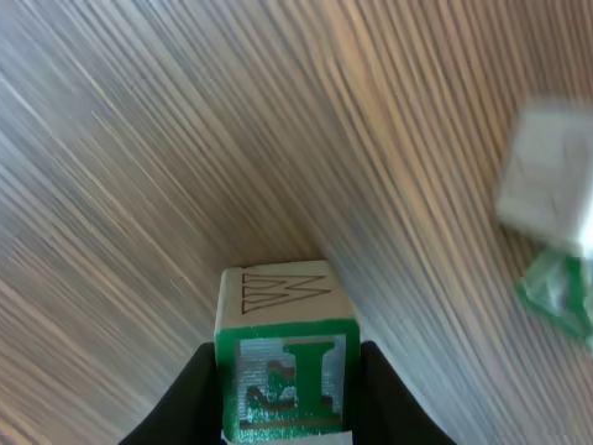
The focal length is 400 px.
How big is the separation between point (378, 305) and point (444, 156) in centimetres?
4.6

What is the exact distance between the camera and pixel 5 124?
0.09 meters

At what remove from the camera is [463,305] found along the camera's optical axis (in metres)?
0.12

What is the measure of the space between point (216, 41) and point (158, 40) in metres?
0.01

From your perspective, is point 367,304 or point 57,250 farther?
point 367,304

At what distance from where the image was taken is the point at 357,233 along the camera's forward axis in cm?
10.9

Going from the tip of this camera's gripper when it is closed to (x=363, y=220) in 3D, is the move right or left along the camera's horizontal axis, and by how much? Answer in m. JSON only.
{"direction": "right", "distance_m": 0.021}

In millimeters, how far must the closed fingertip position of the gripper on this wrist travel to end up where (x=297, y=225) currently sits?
35

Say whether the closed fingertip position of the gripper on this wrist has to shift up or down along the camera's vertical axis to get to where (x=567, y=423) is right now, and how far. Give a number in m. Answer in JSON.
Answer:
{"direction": "down", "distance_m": 0.043}

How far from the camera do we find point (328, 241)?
0.355ft

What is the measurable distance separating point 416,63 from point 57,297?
0.11m

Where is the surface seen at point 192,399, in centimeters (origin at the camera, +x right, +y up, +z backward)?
(-1.8, -3.0, -6.7)

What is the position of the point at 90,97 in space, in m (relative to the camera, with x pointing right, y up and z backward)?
(-0.045, 0.027, -0.086)

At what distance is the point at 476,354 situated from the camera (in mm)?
132

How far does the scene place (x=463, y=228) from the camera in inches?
4.51

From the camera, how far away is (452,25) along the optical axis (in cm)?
9.5

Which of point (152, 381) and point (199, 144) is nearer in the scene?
point (199, 144)

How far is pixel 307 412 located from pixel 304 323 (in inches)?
0.78

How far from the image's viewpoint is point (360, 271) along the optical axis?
0.371 feet

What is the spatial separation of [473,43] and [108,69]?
0.278ft

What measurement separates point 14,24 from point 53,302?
0.210 feet

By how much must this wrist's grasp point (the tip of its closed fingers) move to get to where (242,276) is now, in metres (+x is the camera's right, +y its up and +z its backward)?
(-0.011, 0.021, -0.005)

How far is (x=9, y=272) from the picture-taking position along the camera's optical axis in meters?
0.10

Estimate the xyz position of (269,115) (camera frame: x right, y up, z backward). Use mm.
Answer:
(-6, 25, -94)
